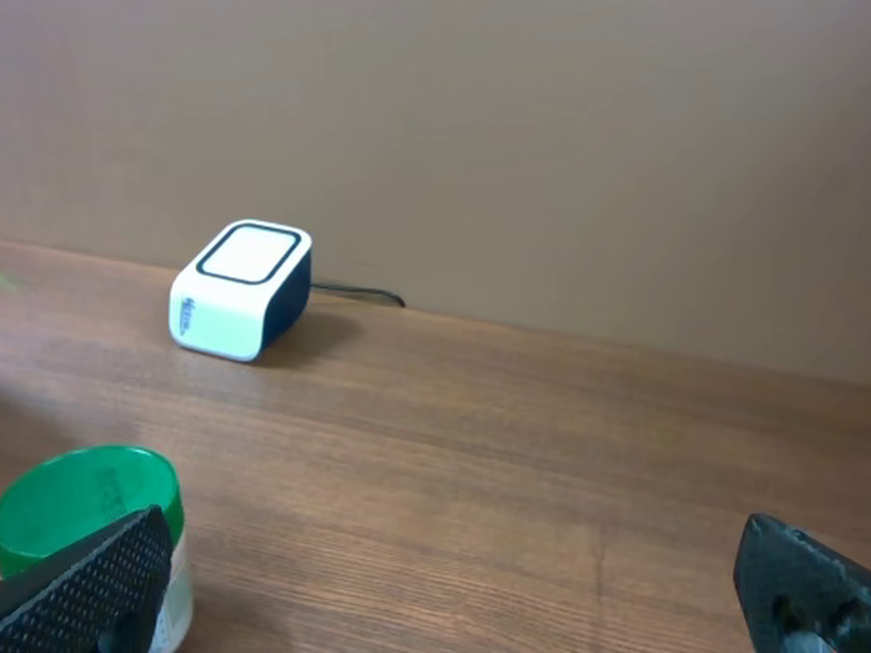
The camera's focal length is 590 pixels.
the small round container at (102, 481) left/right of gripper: Left.
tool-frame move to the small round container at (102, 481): 14.3 cm to the left; 8.5 cm down; 11.6 cm forward.
